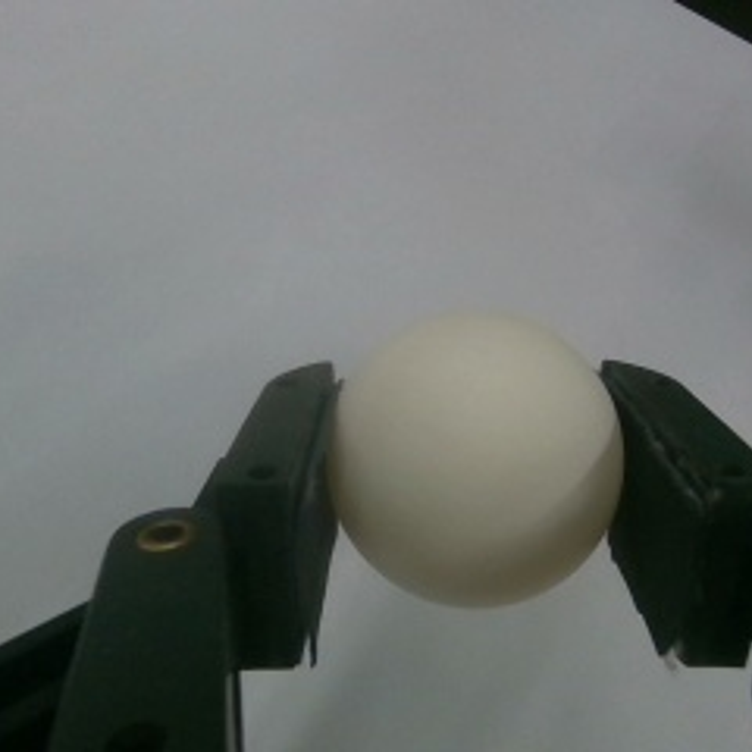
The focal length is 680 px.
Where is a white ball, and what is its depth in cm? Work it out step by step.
Location: (477, 437)
Opposite edges: (330, 459), (621, 459)
Size in the image = 621 - 330 = 291 px
Physical size ≈ 3.3 cm
Depth = focal length · physical size / size in the image = 680 · 3.3 / 291 = 7.7 cm
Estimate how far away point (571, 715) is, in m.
0.17
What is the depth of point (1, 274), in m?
0.20
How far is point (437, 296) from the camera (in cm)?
23.4
